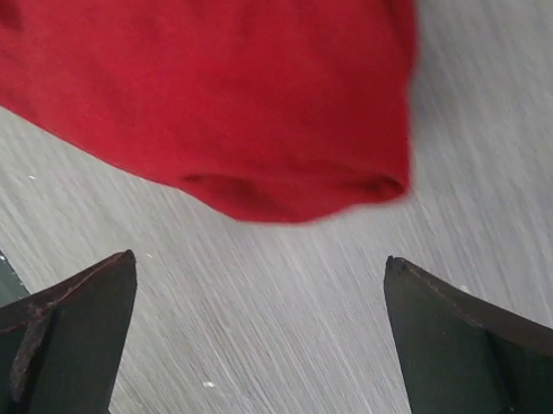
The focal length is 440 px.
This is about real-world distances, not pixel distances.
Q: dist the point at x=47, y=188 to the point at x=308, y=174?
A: A straight line from the point at x=47, y=188 to the point at x=308, y=174 would be 18.8 centimetres long.
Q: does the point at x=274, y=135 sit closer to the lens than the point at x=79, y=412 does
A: No
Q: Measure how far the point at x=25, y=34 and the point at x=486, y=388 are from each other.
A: The estimated distance from the point at x=486, y=388 to the point at x=25, y=34 is 24.9 centimetres.
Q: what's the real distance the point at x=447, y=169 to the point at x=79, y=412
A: Going straight from the point at x=447, y=169 to the point at x=79, y=412 covers 21.4 centimetres.
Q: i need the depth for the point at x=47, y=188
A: From where the picture was taken, the point at x=47, y=188 is about 29.0 centimetres away.
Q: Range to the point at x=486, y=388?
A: The estimated depth of the point at x=486, y=388 from the camera is 8.1 centimetres.
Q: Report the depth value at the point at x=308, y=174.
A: The camera sees the point at x=308, y=174 at a depth of 20.4 centimetres.
